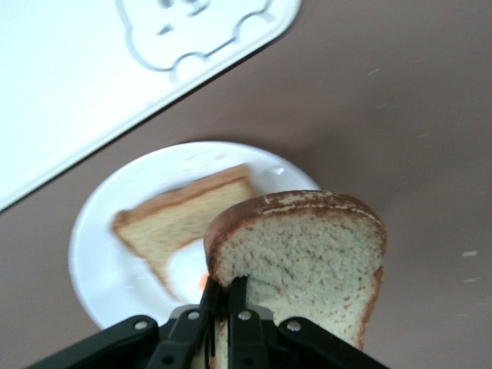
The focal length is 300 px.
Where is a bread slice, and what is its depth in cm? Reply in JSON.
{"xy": [170, 221], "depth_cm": 23.2}
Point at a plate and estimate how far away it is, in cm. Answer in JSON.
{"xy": [117, 287], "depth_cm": 26.3}
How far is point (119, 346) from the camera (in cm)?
9.9
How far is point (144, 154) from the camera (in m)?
0.249
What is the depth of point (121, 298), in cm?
26.7
